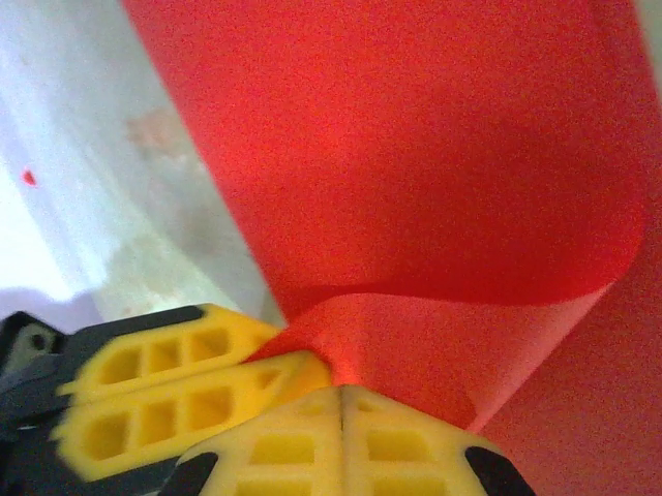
<question>What's the length of the vector from pixel (119, 431) to pixel (38, 169)? Measure in cm. Just the number.</question>
<answer>46.3</answer>
<question>In this picture, how far from the camera is pixel (92, 91)? Measure in cm. Just the number.</question>
<answer>18.3</answer>
<question>Camera-to-pixel (119, 431) range? Measure in cm. Just the number.</question>
<answer>9.7</answer>
